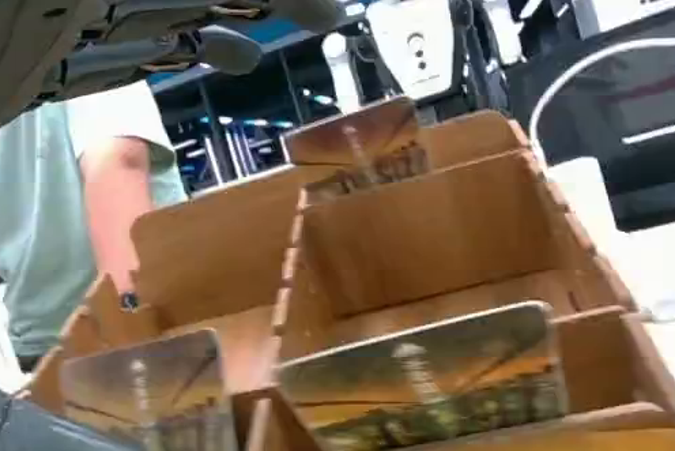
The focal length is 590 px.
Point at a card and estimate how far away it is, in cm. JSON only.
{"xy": [451, 379], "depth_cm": 11.7}
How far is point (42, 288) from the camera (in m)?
0.960
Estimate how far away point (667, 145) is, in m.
1.356
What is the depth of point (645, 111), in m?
1.388
